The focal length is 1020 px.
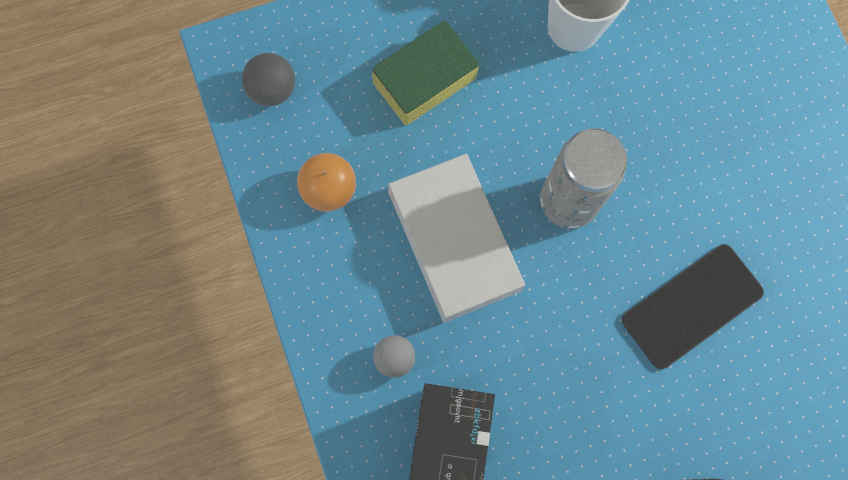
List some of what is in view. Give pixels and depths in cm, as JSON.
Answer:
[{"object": "ball", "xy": [268, 79], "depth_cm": 106.3}, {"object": "sponge", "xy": [425, 72], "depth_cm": 108.6}]

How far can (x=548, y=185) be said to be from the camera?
1035mm

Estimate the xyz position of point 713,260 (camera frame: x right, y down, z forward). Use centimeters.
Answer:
(30.8, 2.2, 108.0)

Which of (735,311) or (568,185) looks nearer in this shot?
(568,185)

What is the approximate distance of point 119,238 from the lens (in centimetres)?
202.9

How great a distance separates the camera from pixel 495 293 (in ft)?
3.399

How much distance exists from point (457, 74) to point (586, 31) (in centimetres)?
14.3

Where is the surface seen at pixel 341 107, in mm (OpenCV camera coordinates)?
(-91, -146, 1116)

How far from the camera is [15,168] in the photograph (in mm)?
2056

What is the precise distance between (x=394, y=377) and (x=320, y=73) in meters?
0.349

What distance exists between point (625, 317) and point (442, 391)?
0.223 metres

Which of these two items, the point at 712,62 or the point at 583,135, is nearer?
the point at 583,135

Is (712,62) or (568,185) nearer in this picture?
(568,185)

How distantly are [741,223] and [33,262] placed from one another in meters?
1.444

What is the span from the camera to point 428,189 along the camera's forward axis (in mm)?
1060

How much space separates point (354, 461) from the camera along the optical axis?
40.40 inches

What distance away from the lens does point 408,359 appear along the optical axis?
101.6 cm

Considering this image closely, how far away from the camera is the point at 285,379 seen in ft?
6.471
